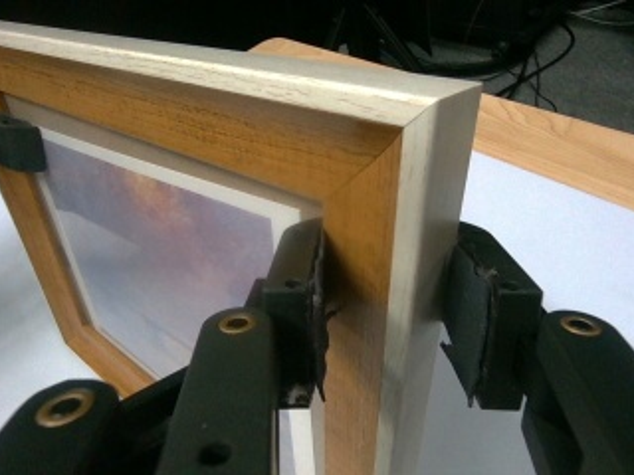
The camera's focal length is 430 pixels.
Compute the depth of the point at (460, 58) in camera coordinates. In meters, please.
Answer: 1.488m
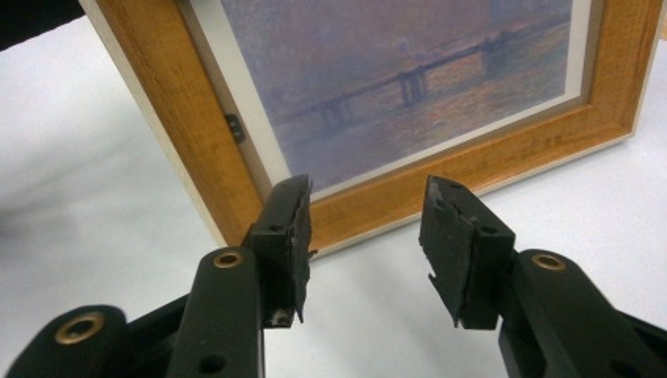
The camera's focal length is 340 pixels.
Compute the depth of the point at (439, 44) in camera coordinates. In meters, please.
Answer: 0.166m
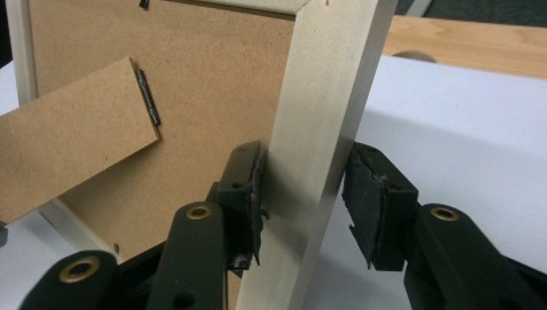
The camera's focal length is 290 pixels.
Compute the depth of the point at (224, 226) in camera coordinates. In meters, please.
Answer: 0.065m
